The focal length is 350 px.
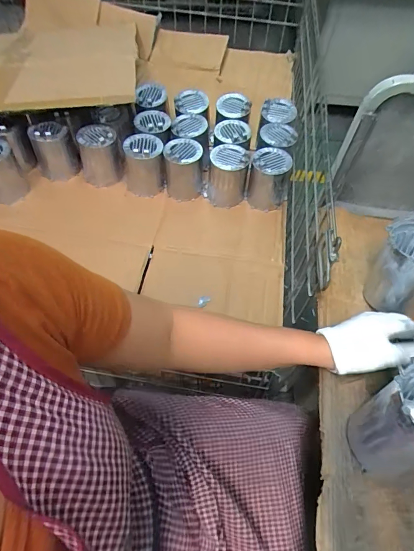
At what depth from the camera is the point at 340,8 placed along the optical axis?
1.495 metres

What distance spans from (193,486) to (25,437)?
13.07 inches

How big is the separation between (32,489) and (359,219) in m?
0.607

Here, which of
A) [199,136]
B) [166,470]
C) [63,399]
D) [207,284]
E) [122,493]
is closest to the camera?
[63,399]

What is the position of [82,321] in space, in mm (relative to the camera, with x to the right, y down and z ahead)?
(-109, 40, 308)

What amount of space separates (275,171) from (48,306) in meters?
0.601

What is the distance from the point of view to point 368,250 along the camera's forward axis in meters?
0.594

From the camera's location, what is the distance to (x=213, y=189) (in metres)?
0.819

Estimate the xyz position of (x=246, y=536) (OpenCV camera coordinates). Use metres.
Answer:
(0.056, 0.373, 0.503)

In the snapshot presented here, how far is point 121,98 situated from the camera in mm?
751

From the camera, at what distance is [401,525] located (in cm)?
38.3

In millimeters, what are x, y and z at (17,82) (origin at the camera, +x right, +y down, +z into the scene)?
(-442, -451, 820)

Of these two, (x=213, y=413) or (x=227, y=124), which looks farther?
(x=227, y=124)

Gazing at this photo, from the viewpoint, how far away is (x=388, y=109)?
490 mm

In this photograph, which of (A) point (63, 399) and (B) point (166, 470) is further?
(B) point (166, 470)

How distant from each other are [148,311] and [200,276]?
33.8cm

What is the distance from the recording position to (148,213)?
827mm

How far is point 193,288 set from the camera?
0.732m

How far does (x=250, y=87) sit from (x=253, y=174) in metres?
0.480

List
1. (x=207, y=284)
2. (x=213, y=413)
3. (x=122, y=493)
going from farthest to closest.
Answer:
1. (x=207, y=284)
2. (x=213, y=413)
3. (x=122, y=493)

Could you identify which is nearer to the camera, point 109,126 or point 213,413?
point 213,413

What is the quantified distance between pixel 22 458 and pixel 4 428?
0.025 meters

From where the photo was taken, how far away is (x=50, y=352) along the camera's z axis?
266 millimetres
